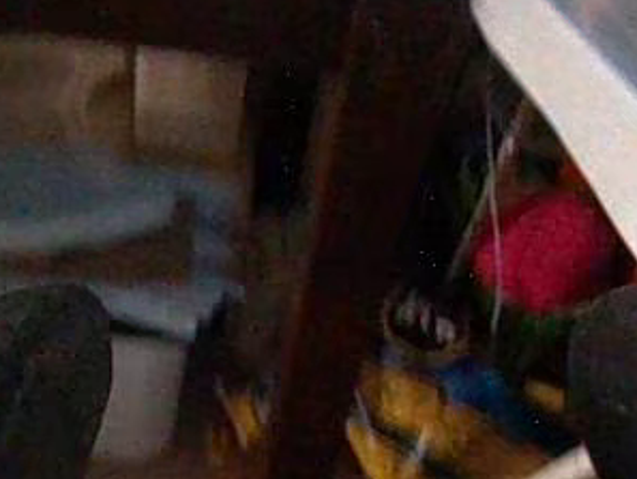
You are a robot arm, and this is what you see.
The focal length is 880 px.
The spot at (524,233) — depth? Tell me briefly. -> The spot at (524,233) sits about 1072 millimetres away.
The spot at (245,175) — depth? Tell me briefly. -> About 1059 millimetres from the camera.
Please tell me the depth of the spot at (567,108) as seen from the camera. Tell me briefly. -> Approximately 346 millimetres.
